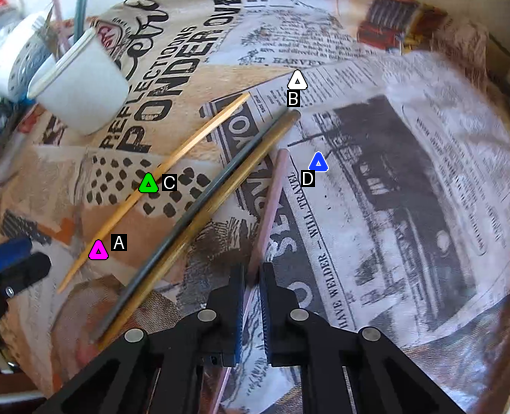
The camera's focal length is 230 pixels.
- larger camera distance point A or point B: point B
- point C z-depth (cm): 15.5
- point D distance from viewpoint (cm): 14.5
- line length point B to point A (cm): 21.3
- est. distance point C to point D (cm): 11.9
